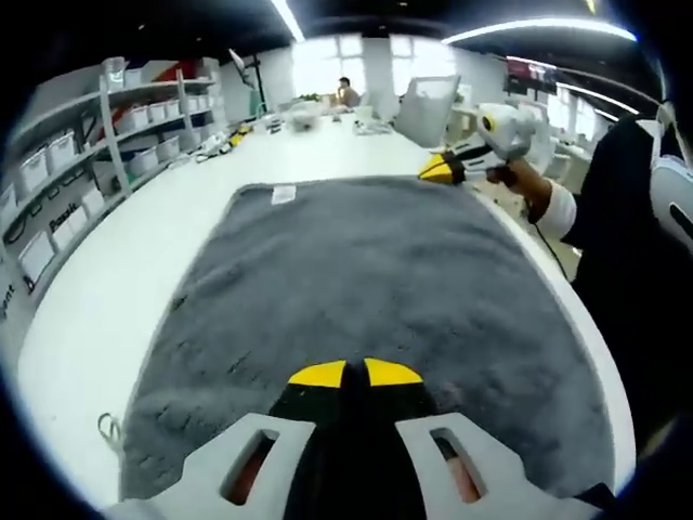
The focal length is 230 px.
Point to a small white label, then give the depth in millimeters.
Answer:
(285, 193), 308 millimeters

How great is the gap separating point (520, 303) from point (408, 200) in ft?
0.573

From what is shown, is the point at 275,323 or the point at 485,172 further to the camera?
the point at 485,172

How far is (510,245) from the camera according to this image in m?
0.187

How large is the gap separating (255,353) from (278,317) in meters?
0.031

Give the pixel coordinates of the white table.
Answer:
(142, 271)

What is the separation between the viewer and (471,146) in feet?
0.946

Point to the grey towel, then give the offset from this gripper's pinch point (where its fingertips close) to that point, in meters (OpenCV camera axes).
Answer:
(358, 281), offset (0.009, -0.034, 0.046)

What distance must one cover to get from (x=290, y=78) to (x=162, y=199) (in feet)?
17.240

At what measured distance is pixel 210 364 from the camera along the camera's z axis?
11.9 centimetres

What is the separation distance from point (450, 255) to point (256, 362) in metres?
0.170

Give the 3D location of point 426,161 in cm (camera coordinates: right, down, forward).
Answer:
(14.5, -18.7, 39.6)

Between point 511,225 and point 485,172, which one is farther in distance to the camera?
point 485,172

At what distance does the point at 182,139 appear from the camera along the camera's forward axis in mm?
2380

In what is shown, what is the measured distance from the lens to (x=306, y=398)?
0.077 m

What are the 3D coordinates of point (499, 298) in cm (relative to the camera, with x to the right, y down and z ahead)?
(11.1, 2.9, 14.3)

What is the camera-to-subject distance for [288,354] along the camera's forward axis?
127mm

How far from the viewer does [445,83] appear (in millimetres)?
672

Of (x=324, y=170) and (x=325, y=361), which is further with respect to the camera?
(x=324, y=170)

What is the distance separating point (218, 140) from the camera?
2.471 ft
